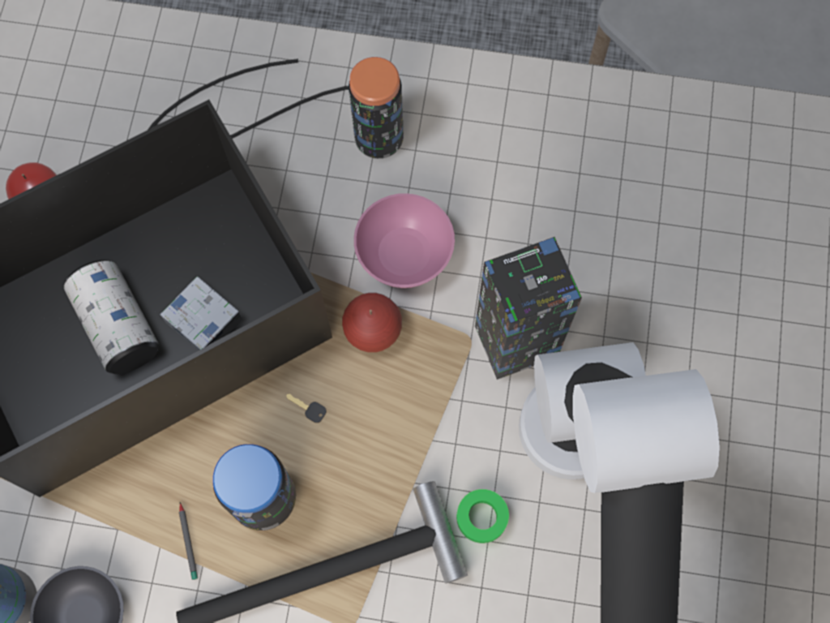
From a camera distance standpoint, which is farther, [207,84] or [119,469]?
[207,84]

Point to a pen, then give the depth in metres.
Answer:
(187, 543), 1.275 metres

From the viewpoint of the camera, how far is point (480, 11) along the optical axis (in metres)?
2.527

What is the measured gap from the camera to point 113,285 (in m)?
1.315

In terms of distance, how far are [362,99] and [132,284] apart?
14.14 inches

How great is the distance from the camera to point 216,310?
1.332 m

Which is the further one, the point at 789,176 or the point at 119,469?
the point at 789,176

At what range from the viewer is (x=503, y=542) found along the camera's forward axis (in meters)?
1.284

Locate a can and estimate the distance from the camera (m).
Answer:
[111,316], 1.295 m

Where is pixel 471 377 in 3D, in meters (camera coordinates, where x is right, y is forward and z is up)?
(0.066, 1.345, -0.078)

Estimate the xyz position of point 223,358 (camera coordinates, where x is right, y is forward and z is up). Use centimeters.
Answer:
(-20.5, 122.2, -5.1)

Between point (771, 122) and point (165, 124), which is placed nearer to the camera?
point (165, 124)

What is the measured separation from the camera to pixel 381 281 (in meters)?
1.337

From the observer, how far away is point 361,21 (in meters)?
2.521

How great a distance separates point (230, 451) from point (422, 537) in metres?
0.238

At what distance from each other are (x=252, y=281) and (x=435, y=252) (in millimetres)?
224

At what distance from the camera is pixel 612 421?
2.957 feet

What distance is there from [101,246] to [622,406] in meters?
0.749

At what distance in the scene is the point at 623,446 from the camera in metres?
0.899
